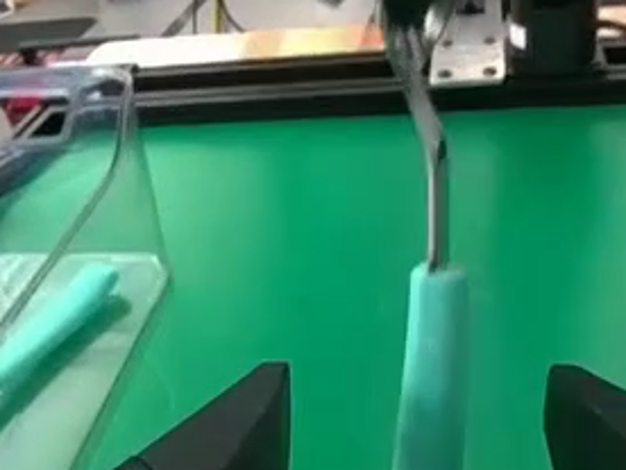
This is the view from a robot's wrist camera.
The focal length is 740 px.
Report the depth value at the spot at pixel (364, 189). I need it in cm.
Roughly 42.9 centimeters
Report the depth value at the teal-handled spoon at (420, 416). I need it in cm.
Roughly 10.3 centimeters
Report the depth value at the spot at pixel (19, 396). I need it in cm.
Roughly 33.4 centimeters
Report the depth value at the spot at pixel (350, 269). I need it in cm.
Roughly 37.2 centimeters
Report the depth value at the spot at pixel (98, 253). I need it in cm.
Roughly 41.7 centimeters
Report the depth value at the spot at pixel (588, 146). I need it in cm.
Roughly 43.0 centimeters
